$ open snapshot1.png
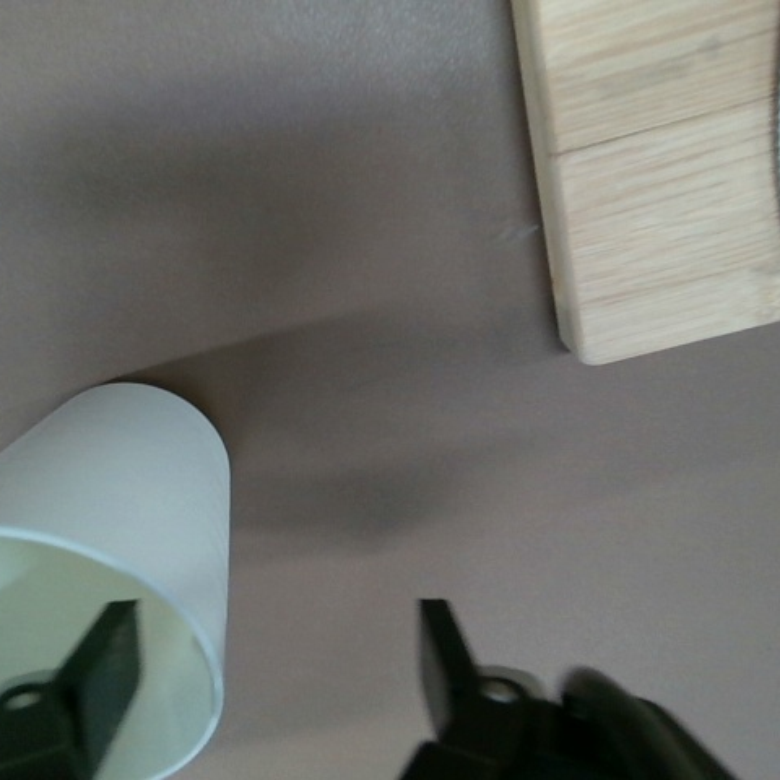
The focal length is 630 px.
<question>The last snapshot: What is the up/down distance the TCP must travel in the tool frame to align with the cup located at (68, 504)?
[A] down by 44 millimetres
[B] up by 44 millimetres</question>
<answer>[B]</answer>
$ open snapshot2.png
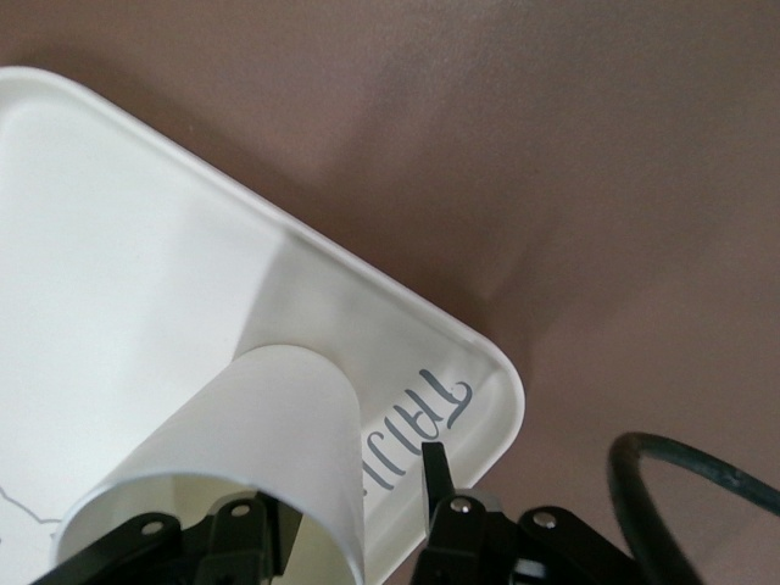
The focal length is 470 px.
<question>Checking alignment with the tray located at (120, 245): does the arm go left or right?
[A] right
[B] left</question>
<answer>[B]</answer>
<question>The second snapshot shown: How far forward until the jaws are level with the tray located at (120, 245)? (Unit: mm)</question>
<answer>19 millimetres</answer>
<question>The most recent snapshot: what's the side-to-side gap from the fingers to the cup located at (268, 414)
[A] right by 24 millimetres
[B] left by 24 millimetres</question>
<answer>[B]</answer>
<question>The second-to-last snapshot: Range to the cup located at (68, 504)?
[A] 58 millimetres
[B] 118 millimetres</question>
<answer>[B]</answer>
